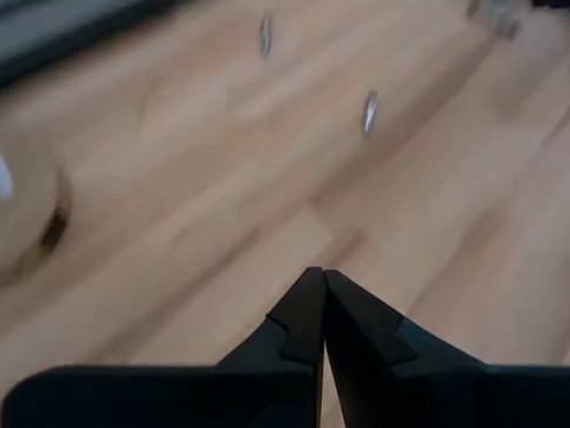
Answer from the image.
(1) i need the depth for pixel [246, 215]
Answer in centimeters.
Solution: around 34.4 cm
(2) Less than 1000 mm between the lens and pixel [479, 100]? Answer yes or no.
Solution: yes
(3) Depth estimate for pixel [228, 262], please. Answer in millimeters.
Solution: around 326 mm
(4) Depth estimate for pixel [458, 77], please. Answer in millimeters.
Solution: around 465 mm
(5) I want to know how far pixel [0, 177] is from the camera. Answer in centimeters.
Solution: around 27.9 cm
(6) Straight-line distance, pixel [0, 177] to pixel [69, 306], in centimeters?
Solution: around 10.7 cm
